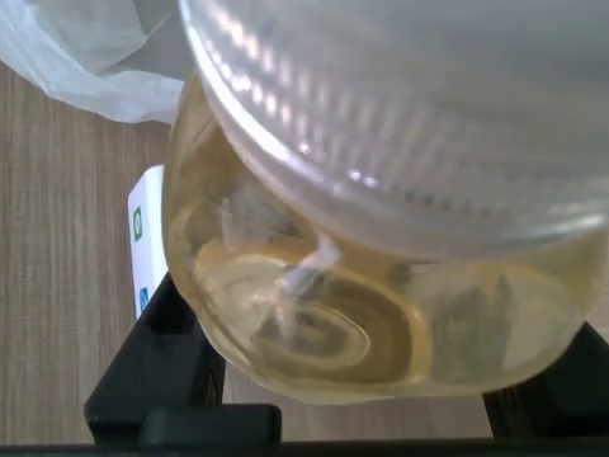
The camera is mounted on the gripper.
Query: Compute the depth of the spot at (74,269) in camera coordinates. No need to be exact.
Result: The spot at (74,269) sits about 23 cm away.
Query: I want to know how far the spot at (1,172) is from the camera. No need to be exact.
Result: The depth is 22 cm.
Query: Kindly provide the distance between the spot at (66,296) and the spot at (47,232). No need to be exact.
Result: Roughly 4 cm.
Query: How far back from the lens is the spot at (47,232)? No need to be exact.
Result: About 22 cm.
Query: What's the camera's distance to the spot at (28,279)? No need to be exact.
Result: The depth is 21 cm.
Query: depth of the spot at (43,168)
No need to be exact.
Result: That's 23 cm.
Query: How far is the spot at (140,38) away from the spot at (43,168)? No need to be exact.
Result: Roughly 11 cm in a straight line.
